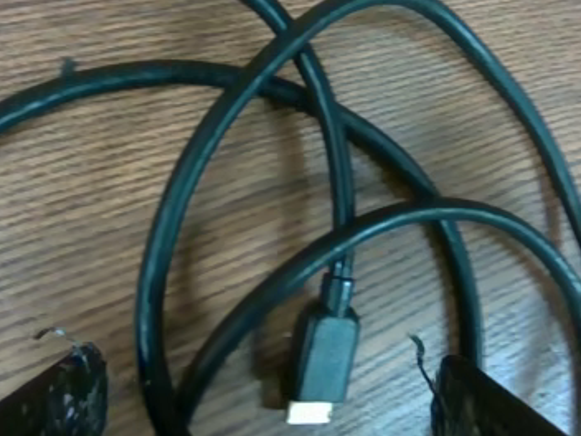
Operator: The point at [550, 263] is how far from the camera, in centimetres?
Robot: About 15.6 cm.
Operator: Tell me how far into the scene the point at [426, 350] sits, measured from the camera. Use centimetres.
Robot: The depth is 14.5 cm.
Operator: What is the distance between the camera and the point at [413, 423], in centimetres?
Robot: Looks like 14.2 cm.
